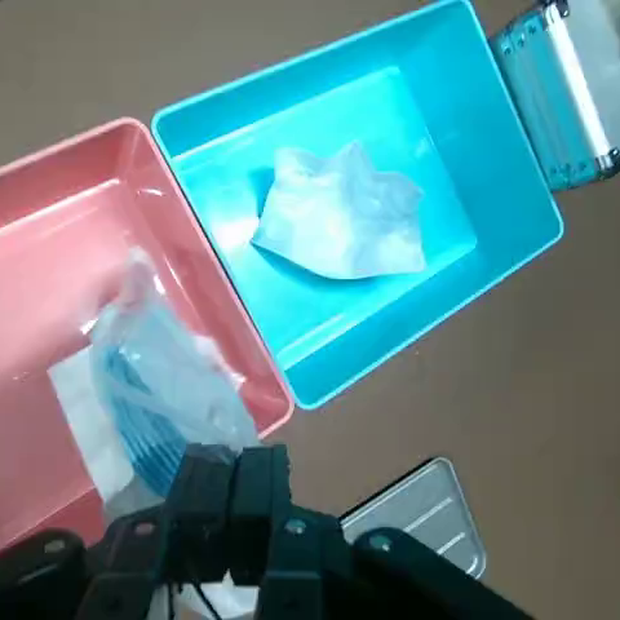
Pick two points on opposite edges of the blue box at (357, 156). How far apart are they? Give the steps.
Real size ≈ 24.9 cm
Opposite edges: (305, 55), (442, 320)
Size in pixels = √((442 − 305)² + (320 − 55)²) = 298 px
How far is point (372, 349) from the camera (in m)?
0.432
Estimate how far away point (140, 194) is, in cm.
41.7
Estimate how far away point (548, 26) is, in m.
0.413
